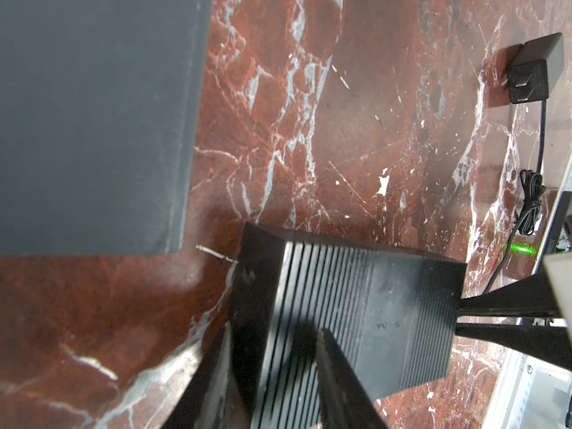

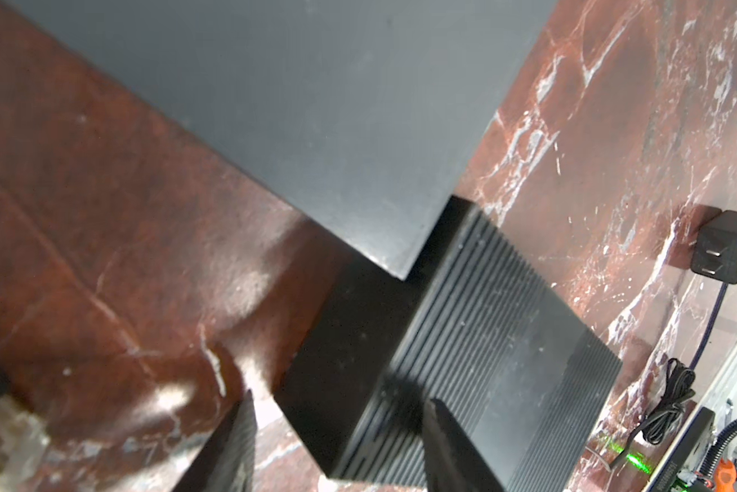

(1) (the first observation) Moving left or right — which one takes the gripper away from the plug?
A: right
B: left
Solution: B
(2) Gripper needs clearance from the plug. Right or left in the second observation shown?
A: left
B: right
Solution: A
